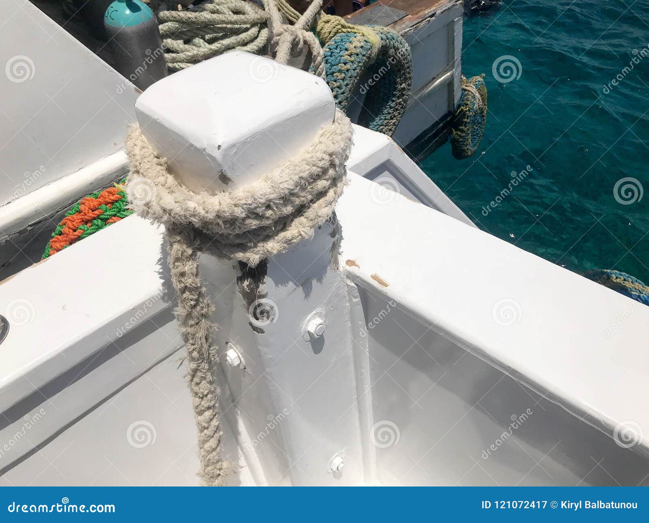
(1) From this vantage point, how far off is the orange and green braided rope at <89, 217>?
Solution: 105.5 centimetres
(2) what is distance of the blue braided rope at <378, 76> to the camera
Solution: 192.9 centimetres
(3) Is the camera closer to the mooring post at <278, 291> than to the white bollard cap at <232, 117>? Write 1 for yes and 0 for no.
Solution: 0
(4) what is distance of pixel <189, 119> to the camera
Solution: 65.4 centimetres
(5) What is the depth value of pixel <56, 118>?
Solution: 116.3 centimetres
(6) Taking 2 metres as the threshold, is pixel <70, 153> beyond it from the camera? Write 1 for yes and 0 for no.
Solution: 0
